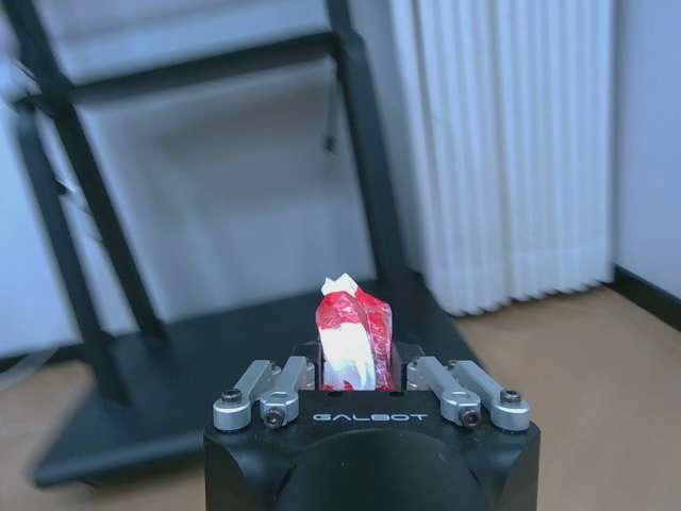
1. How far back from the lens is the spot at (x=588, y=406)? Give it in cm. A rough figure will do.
Looks like 63 centimeters.
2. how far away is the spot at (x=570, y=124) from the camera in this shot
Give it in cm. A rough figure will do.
76 centimeters, roughly.
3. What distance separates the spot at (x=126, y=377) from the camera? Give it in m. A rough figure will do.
Approximately 0.79 meters.
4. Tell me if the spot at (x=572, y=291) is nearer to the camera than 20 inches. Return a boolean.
False
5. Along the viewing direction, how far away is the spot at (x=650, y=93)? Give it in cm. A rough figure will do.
70 centimeters.
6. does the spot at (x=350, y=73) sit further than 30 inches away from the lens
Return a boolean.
False
